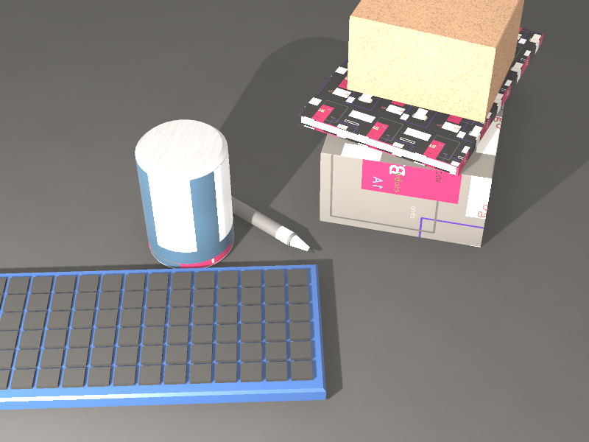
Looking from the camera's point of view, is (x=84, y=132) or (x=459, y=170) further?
(x=84, y=132)

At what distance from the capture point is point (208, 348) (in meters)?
0.777

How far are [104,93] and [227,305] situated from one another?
33.2 centimetres

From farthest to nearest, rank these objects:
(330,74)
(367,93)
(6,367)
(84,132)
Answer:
(330,74) > (84,132) > (367,93) > (6,367)

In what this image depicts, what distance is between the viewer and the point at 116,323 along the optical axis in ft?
2.618

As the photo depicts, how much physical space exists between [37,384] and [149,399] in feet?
0.277

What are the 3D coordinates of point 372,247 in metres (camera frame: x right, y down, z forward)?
(0.067, 0.023, 0.877)

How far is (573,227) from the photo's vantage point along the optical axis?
89.2cm

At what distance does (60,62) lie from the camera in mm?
1077

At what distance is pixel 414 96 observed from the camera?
865mm

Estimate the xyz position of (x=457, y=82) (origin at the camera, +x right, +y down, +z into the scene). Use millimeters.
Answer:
(135, -114, 838)

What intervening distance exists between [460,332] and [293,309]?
0.135 meters

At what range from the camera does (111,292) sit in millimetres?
819

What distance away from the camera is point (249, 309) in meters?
0.805

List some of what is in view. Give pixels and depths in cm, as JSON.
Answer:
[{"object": "can", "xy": [185, 193], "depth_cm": 79.2}, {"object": "box", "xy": [434, 52], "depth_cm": 82.7}]

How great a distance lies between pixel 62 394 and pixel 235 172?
0.944ft

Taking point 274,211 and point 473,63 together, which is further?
point 274,211

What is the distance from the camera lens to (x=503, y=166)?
951 mm
